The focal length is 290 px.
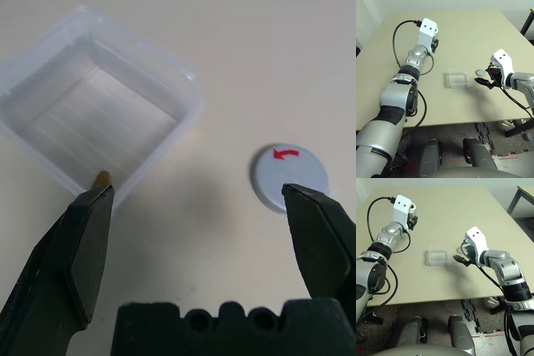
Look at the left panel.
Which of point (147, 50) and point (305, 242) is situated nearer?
point (305, 242)

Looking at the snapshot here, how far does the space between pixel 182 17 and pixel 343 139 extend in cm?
17.3

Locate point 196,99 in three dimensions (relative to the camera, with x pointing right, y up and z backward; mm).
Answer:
(14, 59, -217)

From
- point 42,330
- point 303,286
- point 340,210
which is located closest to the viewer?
point 42,330

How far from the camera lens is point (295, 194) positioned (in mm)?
111

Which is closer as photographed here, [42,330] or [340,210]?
[42,330]

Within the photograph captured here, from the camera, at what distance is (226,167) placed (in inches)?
8.03

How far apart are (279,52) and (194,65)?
0.251 feet

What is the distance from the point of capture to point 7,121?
0.195 meters

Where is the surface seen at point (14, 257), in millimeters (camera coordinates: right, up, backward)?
(-97, -47, -172)

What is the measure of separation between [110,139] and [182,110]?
5.7cm

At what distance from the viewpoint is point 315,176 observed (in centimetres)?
19.7

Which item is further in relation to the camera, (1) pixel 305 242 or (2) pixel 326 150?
(2) pixel 326 150

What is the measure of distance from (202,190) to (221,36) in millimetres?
147

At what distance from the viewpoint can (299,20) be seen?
0.879 feet

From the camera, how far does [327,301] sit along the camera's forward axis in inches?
2.45

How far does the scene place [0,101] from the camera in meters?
0.184

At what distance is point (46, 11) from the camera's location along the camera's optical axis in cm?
25.8

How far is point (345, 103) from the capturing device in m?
0.231

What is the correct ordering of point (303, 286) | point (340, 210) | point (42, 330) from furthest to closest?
1. point (303, 286)
2. point (340, 210)
3. point (42, 330)

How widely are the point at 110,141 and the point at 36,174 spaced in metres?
0.055

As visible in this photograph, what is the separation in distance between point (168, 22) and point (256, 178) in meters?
0.165

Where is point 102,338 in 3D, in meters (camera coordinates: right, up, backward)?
(-0.041, -0.087, -0.157)
